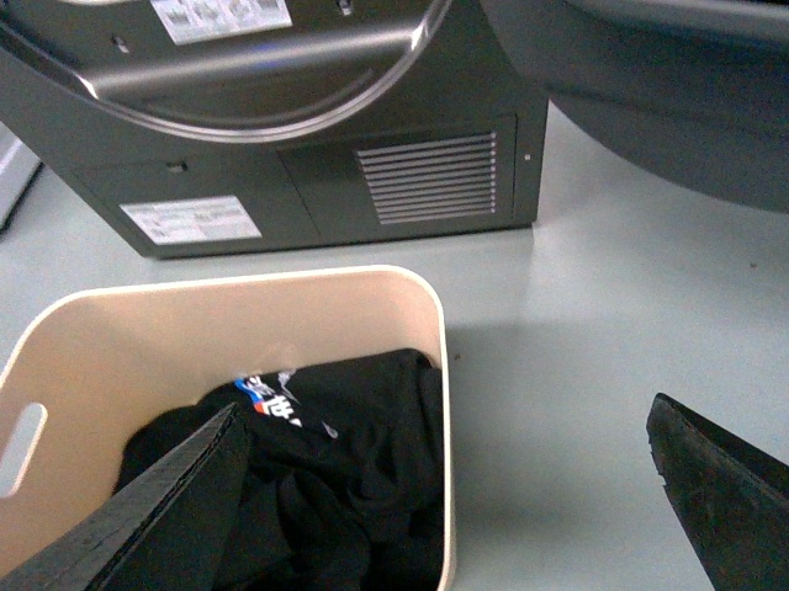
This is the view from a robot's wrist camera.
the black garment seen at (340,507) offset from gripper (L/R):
Left by 60mm
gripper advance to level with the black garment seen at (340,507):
225mm
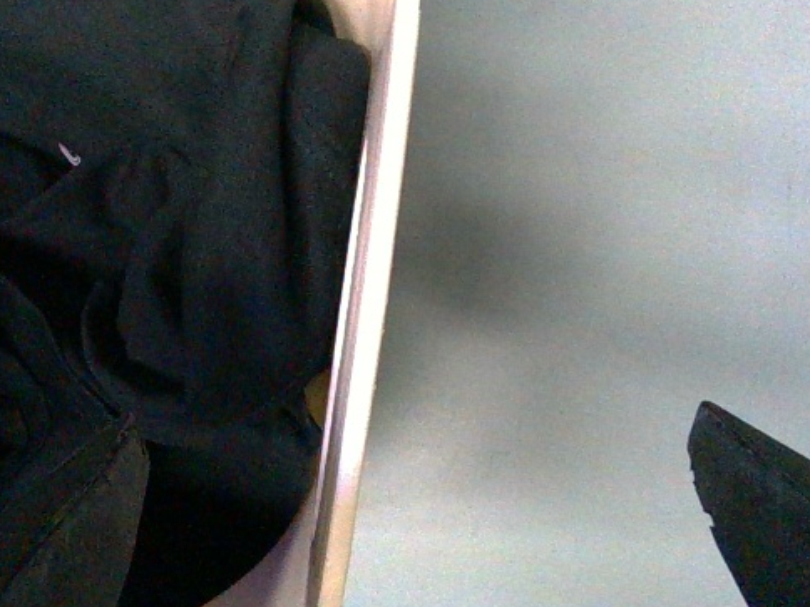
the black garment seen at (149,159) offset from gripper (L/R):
Left by 88mm
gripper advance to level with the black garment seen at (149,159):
181mm
